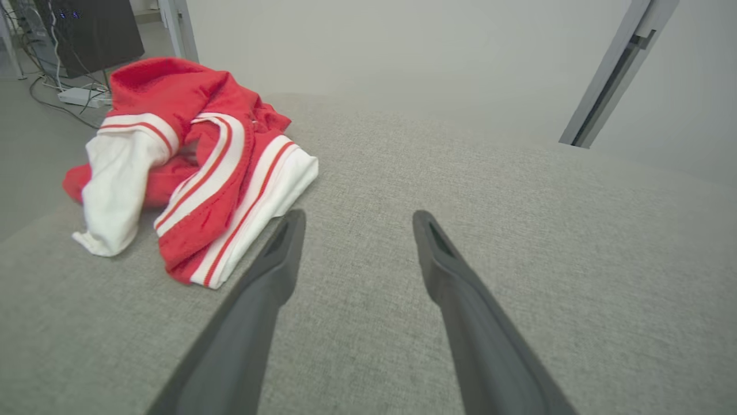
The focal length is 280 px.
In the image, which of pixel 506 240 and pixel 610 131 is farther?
pixel 610 131

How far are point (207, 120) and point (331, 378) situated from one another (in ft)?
0.64

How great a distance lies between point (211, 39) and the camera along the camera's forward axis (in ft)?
2.48

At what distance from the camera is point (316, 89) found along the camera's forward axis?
2.444ft

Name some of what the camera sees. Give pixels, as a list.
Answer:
- garment (190, 173)

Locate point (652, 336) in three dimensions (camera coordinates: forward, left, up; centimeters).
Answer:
(15.5, -16.6, -8.0)

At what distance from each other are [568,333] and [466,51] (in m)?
0.60

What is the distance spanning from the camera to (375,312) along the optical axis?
15.9cm

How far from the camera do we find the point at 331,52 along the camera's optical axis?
2.230 feet

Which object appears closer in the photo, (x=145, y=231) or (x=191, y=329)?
(x=191, y=329)

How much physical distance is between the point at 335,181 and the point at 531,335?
177mm

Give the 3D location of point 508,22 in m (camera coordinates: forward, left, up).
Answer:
(0.544, -0.276, 0.349)

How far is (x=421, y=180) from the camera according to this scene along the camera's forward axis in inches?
10.16

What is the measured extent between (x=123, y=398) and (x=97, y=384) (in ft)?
0.06

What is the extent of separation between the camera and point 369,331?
151 millimetres

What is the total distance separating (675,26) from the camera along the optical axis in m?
0.47

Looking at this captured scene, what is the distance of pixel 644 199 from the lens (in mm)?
263

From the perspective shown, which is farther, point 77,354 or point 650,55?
point 650,55
